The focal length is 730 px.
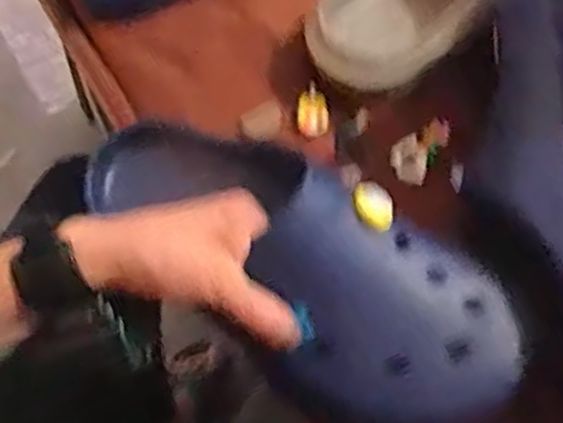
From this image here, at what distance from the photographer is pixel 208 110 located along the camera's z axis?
56.0 centimetres

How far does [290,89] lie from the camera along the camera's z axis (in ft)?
1.79

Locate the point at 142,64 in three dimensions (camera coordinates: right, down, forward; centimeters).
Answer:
(-11.0, -11.6, 57.5)

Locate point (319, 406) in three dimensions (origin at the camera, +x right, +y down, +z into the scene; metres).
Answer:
(0.023, 0.115, 0.430)

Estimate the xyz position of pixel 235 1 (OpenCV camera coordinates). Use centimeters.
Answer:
(-3.6, -16.3, 56.6)

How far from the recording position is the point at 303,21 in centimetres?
55.0

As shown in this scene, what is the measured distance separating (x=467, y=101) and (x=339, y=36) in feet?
0.35

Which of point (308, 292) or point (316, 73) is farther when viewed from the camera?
point (316, 73)

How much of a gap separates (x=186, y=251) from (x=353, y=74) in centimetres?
21.6

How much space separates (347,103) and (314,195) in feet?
0.49

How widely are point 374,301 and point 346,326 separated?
2.1 cm

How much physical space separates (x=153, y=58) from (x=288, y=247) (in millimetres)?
241

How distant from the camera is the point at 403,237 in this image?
1.371 ft

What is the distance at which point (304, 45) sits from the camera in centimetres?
54.9

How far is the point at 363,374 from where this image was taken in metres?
0.42

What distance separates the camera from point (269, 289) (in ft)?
1.35

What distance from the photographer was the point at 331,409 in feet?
1.40

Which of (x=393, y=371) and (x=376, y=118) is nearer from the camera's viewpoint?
(x=393, y=371)

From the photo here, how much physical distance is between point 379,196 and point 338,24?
7.28 inches

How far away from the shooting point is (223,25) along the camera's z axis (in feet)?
1.86

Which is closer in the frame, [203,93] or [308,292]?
[308,292]
